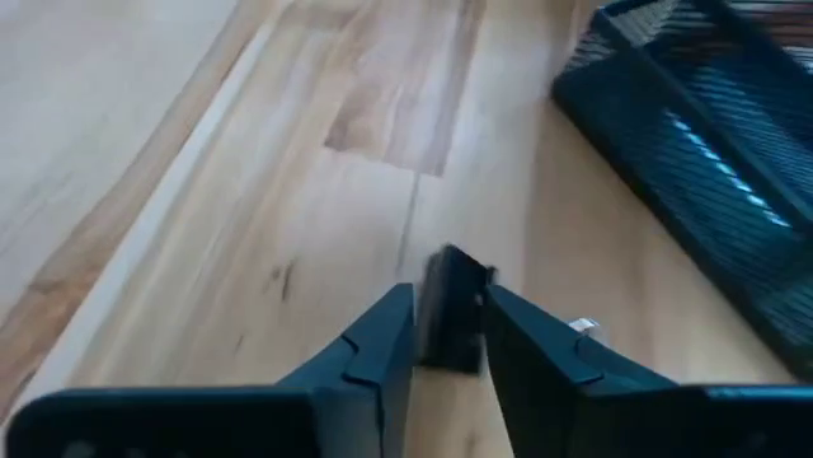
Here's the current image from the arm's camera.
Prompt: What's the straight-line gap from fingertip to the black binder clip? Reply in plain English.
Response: Estimated at 1.1 cm.

